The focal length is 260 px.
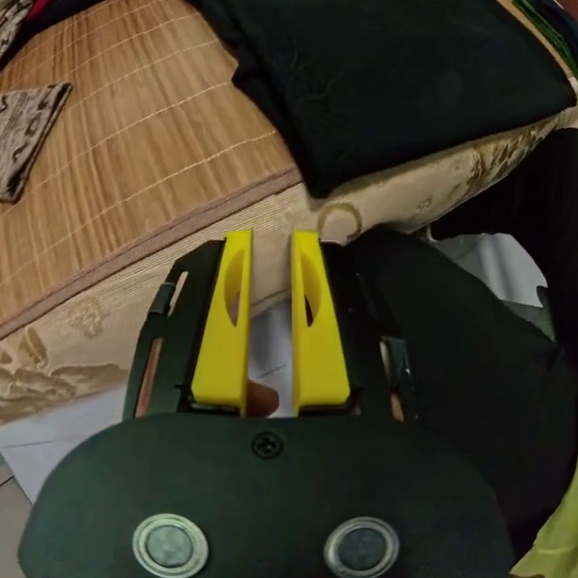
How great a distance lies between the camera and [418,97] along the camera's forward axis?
0.198 m

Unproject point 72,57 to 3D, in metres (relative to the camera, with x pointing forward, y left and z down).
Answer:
(0.169, 0.270, -0.274)

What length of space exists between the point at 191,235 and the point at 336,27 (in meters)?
0.254

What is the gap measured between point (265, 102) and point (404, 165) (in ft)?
0.472

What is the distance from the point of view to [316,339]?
8.0cm

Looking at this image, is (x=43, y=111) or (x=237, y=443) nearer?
(x=237, y=443)

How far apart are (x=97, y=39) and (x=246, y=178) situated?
0.976 feet

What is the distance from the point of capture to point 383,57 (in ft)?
0.622

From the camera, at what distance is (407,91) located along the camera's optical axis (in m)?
0.196

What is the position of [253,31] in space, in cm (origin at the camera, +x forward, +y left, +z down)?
(17.1, 2.9, -24.2)

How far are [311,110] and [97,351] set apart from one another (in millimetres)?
291

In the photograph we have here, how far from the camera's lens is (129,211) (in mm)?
181

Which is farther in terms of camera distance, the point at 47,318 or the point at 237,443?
the point at 47,318

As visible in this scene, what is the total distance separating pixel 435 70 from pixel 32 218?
452 mm

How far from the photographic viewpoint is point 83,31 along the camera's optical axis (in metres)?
0.167

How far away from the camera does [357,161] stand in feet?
0.631

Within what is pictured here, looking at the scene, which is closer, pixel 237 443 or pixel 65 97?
pixel 237 443

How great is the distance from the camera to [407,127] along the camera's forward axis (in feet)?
0.650

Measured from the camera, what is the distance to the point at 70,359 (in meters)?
0.203

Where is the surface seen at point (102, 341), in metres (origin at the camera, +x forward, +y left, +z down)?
(0.204, 0.166, 0.054)

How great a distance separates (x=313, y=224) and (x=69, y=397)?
37.1 centimetres
